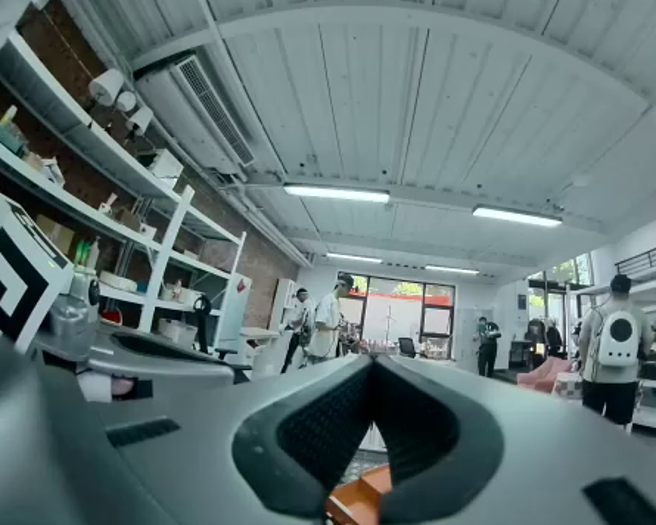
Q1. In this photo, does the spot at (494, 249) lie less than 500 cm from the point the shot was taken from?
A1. Yes

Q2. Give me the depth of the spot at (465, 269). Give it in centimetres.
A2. About 423 cm

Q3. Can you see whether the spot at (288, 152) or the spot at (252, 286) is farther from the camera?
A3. The spot at (252, 286)

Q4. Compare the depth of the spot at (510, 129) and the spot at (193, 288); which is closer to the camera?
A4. The spot at (510, 129)

